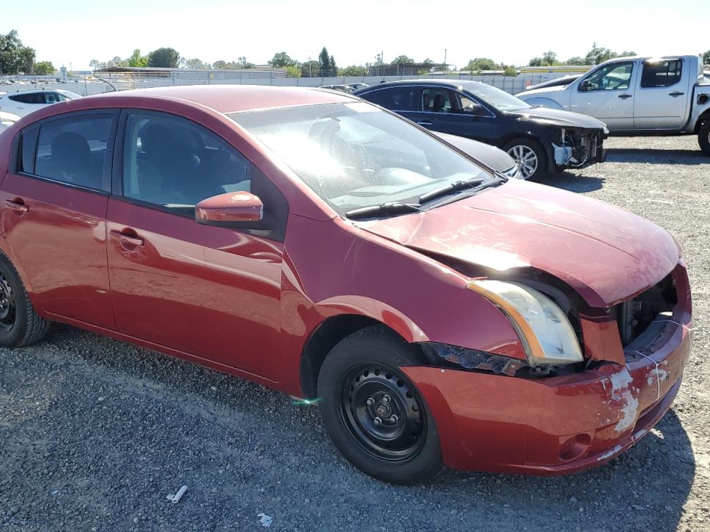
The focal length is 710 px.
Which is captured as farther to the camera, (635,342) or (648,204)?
(648,204)

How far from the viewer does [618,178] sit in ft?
39.2

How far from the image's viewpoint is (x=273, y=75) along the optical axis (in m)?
63.1

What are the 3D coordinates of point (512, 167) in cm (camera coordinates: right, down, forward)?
(160, -100, 740)

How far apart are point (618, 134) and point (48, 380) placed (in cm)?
1338

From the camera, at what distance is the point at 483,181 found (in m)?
4.12

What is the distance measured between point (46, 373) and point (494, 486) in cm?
287

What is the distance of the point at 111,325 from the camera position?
409cm

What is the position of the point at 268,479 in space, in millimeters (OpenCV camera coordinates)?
(-408, 1006, 3302)

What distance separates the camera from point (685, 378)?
4286mm

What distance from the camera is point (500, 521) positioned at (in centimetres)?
302

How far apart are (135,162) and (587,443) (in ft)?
8.83

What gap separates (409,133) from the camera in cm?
450

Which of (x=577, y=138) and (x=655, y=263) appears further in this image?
(x=577, y=138)

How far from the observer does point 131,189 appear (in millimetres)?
3837

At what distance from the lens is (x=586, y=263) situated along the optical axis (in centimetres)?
304

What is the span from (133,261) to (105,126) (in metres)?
0.86

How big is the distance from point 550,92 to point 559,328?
526 inches

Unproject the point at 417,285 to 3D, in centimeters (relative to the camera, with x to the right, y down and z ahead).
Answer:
(25, 8, 292)

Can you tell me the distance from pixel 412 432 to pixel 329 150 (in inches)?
59.7

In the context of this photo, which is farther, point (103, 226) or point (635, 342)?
point (103, 226)

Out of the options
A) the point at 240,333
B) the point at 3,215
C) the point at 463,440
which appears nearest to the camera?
the point at 463,440

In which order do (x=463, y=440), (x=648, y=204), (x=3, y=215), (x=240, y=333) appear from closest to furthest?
(x=463, y=440) → (x=240, y=333) → (x=3, y=215) → (x=648, y=204)
